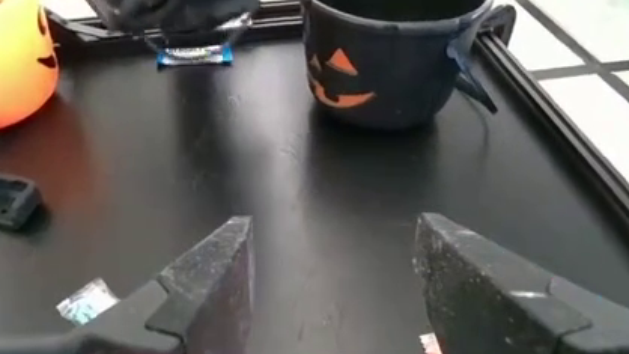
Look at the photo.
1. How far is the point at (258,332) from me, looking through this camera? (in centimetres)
35.0 cm
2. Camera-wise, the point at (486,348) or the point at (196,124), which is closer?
The point at (486,348)
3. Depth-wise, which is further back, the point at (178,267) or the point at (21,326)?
The point at (21,326)
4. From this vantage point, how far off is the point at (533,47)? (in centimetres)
217.1 cm
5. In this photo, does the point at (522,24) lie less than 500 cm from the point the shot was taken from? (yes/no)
Yes
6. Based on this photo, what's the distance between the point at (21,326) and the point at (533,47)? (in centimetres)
226.8 cm
